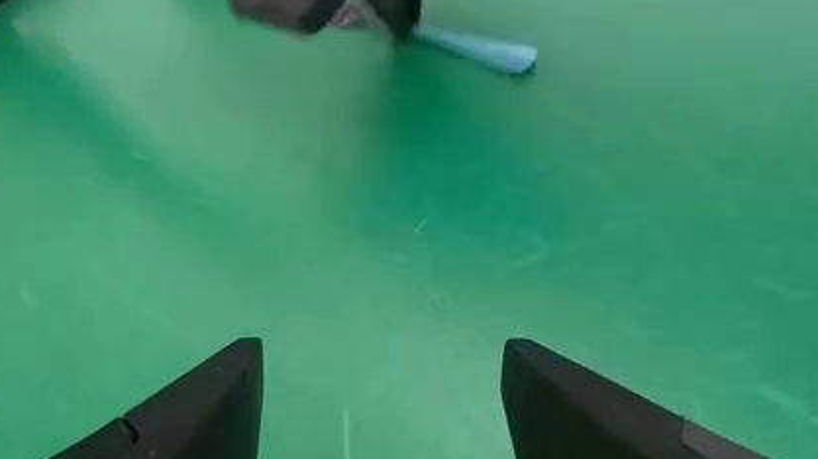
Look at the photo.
In the gripper's frame, the light blue fork handle seen at <507, 57> sits relative to its pointing line, up or down, at 4 cm up.
In the photo, the light blue fork handle seen at <507, 57> is found to the right of the gripper.
